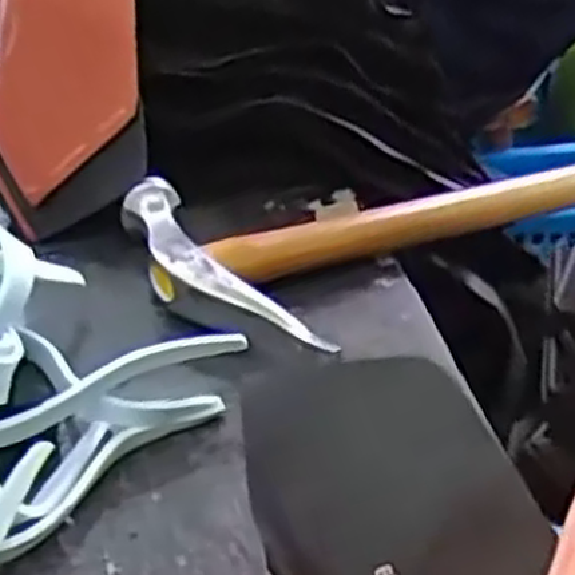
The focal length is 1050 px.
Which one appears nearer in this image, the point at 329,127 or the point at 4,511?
the point at 4,511

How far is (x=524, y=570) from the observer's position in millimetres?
264

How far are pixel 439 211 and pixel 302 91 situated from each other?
8.8 cm

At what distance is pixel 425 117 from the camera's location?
20.67 inches

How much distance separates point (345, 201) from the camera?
1.662 ft

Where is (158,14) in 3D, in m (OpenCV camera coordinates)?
(-0.063, -0.133, 0.510)

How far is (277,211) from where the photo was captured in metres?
0.499

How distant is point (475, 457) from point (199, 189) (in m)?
0.267

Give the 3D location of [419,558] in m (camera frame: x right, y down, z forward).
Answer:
(0.033, 0.068, 0.262)

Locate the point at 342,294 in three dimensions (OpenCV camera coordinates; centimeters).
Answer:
(2.3, 0.3, 44.0)

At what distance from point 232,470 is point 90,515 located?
1.97 inches

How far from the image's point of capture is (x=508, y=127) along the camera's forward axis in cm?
126.1

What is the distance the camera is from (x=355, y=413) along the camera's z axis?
0.282 m

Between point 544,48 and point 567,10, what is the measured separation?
0.154 feet

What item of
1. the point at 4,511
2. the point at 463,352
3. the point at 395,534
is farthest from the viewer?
the point at 463,352

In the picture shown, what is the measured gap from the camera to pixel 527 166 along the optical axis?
1.291m

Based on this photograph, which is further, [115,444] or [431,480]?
[115,444]

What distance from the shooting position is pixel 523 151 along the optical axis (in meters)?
1.275

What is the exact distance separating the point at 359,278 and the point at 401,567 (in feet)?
0.661

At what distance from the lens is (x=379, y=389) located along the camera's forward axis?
28.7cm

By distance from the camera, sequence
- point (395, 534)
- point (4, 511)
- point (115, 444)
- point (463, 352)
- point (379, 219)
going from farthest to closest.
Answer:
point (463, 352) → point (379, 219) → point (115, 444) → point (4, 511) → point (395, 534)

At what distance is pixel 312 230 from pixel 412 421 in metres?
0.177

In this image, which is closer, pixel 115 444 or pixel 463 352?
pixel 115 444
